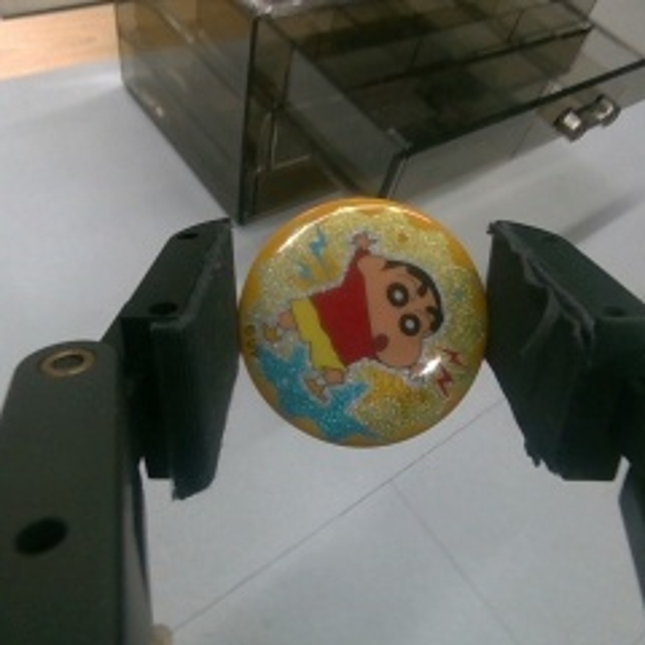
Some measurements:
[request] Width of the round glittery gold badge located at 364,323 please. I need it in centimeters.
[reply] 4.0 centimeters
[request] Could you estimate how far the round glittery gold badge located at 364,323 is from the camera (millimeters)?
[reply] 93 millimeters
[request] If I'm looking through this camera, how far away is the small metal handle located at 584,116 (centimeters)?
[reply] 24.2 centimeters
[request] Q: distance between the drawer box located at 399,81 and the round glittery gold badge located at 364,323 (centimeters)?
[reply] 20.0 centimeters
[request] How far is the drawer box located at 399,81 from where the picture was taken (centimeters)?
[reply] 26.0 centimeters
